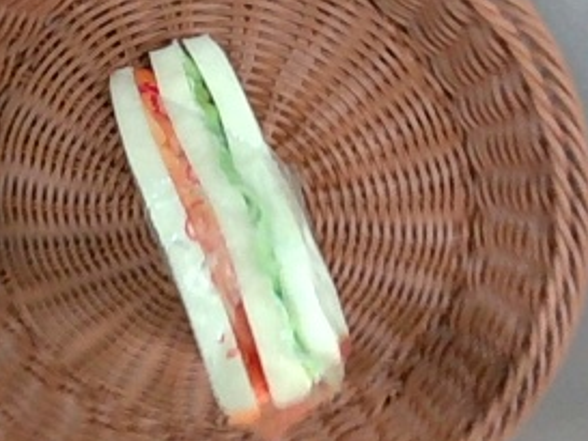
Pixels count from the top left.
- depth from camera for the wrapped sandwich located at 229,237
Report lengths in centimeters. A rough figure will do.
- 29 centimeters.
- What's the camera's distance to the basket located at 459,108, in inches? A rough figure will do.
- 14 inches.
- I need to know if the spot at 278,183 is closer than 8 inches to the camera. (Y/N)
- N.
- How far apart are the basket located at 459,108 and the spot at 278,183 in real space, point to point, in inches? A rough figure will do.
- 4 inches.
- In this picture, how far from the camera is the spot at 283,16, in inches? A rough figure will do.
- 14 inches.
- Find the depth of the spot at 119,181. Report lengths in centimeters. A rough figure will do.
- 36 centimeters.
